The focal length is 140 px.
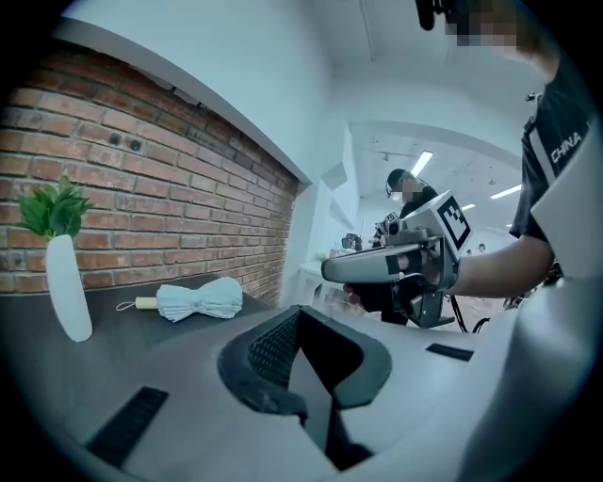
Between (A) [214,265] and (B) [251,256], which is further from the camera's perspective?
(B) [251,256]

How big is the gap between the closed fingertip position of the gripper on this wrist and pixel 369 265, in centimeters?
6.2

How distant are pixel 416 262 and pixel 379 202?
4.723 metres

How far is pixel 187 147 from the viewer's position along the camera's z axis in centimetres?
38.8

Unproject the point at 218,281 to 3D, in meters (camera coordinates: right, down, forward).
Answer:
(-0.232, 0.118, 0.355)

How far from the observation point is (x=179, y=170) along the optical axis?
39.0 centimetres

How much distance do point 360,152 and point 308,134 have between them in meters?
2.592

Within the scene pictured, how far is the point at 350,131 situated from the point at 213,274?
171.1cm

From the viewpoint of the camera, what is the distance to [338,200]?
6.647 feet

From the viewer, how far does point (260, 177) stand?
0.780 metres

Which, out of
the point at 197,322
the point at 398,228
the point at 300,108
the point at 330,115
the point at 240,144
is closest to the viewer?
the point at 398,228

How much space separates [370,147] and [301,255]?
2.948m

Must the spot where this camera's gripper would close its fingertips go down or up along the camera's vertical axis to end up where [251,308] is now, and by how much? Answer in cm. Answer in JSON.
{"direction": "down", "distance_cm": 17.2}

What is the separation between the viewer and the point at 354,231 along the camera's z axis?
4.333m

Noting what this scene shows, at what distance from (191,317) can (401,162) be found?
4.080m

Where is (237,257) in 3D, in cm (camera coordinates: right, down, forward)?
(-35.1, 10.3, 74.4)

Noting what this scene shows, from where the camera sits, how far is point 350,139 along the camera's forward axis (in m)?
1.206

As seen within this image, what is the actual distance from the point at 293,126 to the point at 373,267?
37.29 inches

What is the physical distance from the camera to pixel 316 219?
3.890 ft

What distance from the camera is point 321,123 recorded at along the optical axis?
3.550ft

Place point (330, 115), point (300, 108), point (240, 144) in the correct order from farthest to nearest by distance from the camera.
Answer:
1. point (330, 115)
2. point (300, 108)
3. point (240, 144)

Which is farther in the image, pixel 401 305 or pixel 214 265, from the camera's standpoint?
pixel 214 265

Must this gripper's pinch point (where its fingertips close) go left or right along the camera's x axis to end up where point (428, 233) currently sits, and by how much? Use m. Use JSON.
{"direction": "right", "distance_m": 0.134}

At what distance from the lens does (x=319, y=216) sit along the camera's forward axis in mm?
1258

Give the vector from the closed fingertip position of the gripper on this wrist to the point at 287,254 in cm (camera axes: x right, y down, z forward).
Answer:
(-12.5, 8.5, 111.8)

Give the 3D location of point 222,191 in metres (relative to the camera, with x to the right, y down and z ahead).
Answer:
(-0.358, -0.217, 0.583)
